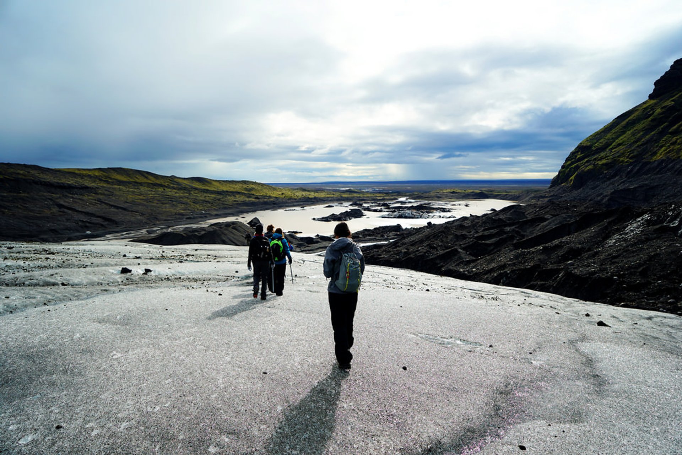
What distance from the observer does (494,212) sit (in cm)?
3781

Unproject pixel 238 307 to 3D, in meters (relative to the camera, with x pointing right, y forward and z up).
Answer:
(-2.95, 9.85, -2.30)

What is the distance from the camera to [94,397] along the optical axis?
511 cm

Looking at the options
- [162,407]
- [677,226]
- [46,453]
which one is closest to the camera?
[46,453]

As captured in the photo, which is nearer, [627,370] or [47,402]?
[47,402]

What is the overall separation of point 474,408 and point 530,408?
88 centimetres

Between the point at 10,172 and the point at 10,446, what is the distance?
92.1 metres

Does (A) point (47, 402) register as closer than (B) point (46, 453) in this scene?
No

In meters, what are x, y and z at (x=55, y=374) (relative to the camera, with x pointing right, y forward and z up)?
(-4.74, 5.67, -2.44)

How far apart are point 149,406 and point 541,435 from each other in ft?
18.1

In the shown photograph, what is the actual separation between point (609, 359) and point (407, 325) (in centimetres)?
419

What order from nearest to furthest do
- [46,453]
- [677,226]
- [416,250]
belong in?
[46,453] → [677,226] → [416,250]

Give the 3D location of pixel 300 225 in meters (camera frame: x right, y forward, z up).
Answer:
(-7.21, 61.03, 0.32)

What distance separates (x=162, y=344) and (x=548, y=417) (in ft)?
23.0

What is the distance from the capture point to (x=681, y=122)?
259 feet

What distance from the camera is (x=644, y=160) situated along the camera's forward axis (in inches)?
3000

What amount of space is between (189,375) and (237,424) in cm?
164

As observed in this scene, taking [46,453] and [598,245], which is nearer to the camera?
[46,453]

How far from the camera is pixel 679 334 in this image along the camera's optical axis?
29.4 feet

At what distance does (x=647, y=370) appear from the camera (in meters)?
6.58

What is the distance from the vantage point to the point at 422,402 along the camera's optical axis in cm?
531

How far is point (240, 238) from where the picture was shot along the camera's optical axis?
39.2 meters

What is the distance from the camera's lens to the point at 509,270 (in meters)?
20.0
